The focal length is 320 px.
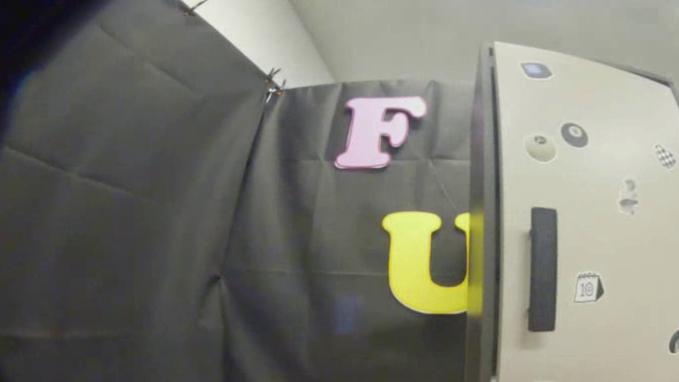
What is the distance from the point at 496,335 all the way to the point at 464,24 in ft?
8.240

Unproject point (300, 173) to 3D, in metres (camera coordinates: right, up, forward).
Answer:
(-0.141, 0.074, 1.127)

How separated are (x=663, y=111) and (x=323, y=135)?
104.3 cm

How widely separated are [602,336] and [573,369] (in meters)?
0.062

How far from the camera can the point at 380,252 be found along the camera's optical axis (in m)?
0.911

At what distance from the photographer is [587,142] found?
1.154 ft

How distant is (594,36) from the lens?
1.552 m

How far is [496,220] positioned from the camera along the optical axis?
14.06 inches

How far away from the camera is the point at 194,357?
0.776 m

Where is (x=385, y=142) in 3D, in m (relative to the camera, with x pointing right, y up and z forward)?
(0.154, 0.197, 1.115)

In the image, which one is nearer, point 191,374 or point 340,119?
point 191,374

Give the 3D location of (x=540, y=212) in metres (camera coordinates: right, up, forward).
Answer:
(0.237, -0.022, 0.322)

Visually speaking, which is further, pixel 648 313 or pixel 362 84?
pixel 362 84

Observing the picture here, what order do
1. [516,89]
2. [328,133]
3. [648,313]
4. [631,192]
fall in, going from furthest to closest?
[328,133] > [516,89] > [631,192] > [648,313]

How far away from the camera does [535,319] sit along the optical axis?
0.879 feet

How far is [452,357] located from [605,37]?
258.2 centimetres

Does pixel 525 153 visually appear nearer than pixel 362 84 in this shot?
Yes

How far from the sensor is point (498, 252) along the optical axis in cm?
34.0

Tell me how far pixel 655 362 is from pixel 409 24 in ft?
8.738

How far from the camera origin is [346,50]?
8.556 feet

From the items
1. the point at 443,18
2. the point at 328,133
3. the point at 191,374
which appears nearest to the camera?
the point at 191,374

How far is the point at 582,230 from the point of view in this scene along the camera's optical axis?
12.22 inches

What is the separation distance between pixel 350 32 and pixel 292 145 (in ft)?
5.869
